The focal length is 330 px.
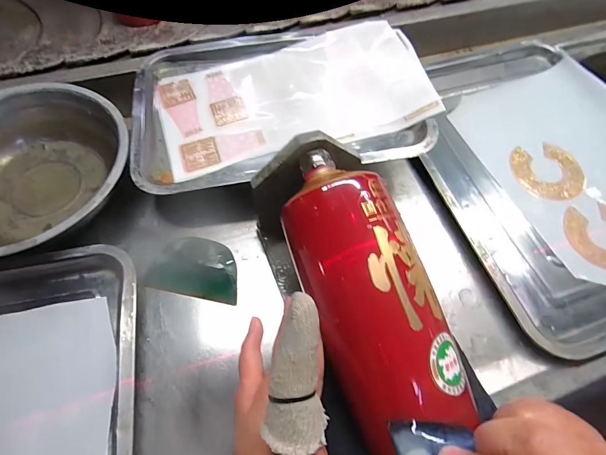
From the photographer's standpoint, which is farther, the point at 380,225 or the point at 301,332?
the point at 380,225

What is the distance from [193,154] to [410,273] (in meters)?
0.255

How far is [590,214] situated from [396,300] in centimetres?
33.8

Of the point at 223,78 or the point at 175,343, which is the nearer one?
the point at 175,343

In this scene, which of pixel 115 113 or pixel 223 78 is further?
pixel 223 78

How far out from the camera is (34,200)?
36.4cm

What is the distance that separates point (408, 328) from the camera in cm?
19.2

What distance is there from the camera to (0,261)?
0.288m

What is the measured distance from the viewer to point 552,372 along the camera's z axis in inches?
11.77

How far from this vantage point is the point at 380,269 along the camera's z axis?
0.651 ft

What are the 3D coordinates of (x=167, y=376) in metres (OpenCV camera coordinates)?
(-0.119, 0.130, 0.292)

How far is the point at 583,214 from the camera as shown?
38.1cm

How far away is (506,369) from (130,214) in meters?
0.404

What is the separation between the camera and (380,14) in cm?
50.2

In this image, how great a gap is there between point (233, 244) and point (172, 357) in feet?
0.395

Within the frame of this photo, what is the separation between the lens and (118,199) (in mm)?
369

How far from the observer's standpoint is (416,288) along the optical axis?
0.663 feet

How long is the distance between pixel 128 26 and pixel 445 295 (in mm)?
543

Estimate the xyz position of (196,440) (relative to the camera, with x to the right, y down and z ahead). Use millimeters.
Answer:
(-86, 172, 269)

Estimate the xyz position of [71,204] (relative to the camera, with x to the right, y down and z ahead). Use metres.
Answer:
(-0.258, -0.025, 0.371)

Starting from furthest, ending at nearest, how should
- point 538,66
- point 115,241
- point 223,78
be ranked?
point 538,66 → point 223,78 → point 115,241

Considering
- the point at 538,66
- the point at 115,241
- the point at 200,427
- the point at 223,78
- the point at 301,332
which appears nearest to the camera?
the point at 301,332

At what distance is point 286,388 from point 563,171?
0.443m
